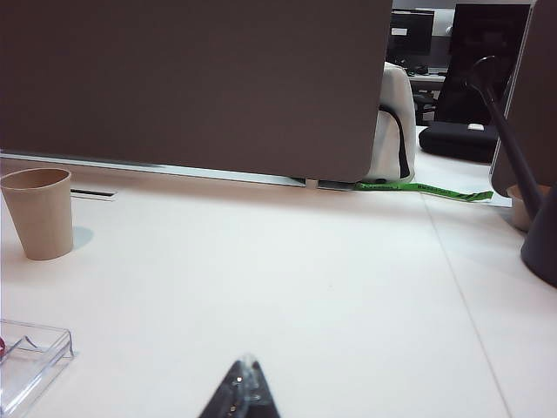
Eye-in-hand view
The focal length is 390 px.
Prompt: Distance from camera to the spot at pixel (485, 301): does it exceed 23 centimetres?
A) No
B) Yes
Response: B

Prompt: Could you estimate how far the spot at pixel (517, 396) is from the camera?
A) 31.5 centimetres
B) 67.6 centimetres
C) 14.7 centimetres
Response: A

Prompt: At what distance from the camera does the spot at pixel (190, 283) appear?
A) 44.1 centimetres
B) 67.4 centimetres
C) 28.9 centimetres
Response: A

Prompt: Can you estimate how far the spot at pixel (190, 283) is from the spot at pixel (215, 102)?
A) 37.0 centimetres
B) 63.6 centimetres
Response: A

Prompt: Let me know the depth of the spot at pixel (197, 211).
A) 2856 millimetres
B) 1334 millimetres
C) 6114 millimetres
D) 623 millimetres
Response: D

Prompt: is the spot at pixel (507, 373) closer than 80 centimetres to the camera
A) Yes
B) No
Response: A

